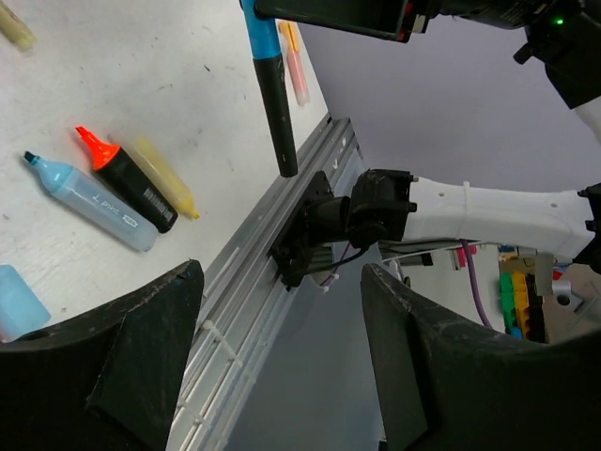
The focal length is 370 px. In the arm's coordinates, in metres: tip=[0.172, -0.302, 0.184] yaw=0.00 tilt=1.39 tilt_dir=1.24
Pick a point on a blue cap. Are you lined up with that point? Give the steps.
Blue cap: pixel (23, 315)
Going straight down, the gripper lands at: (50, 295)
Gap right in the image ≈ -0.020 m
Gap up in the image ≈ -0.014 m
Image right, in the arm's axes = (cos(yaw), sin(yaw)) = (cos(0.00), sin(0.00)) = (1.000, 0.000)
Image up, in the arm's axes = (-sin(yaw), cos(yaw)) = (0.000, 1.000)
Move = gap right × image right + gap up × image up = -0.020 × (1.000, 0.000) + (-0.014) × (0.000, 1.000) = (-0.020, -0.014) m
Target = tip + move = (0.172, -0.302) + (-0.020, -0.014) = (0.152, -0.316) m
Length of the move = √((-0.020)² + (-0.014)²) = 0.024 m
Lined up (within 0.02 m)? 0.024 ≥ 0.02, so no
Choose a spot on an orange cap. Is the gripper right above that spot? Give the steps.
Orange cap: pixel (103, 150)
Going straight down, the gripper lands at: (50, 295)
Gap right in the image ≈ 0.008 m
Gap up in the image ≈ 0.101 m
Image right, in the arm's axes = (cos(yaw), sin(yaw)) = (cos(0.00), sin(0.00)) = (1.000, 0.000)
Image up, in the arm's axes = (-sin(yaw), cos(yaw)) = (0.000, 1.000)
Move = gap right × image right + gap up × image up = 0.008 × (1.000, 0.000) + 0.101 × (0.000, 1.000) = (0.008, 0.101) m
Target = tip + move = (0.172, -0.302) + (0.008, 0.101) = (0.180, -0.201) m
Length of the move = √(0.008² + 0.101²) = 0.101 m
Lined up (within 0.02 m)? 0.101 ≥ 0.02, so no
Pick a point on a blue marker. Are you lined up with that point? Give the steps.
Blue marker: pixel (266, 49)
Going straight down, the gripper lands at: (50, 295)
Gap right in the image ≈ 0.006 m
Gap up in the image ≈ 0.123 m
Image right, in the arm's axes = (cos(yaw), sin(yaw)) = (cos(0.00), sin(0.00)) = (1.000, 0.000)
Image up, in the arm's axes = (-sin(yaw), cos(yaw)) = (0.000, 1.000)
Move = gap right × image right + gap up × image up = 0.006 × (1.000, 0.000) + 0.123 × (0.000, 1.000) = (0.006, 0.123) m
Target = tip + move = (0.172, -0.302) + (0.006, 0.123) = (0.178, -0.179) m
Length of the move = √(0.006² + 0.123²) = 0.123 m
Lined up (within 0.02 m)? 0.123 ≥ 0.02, so no
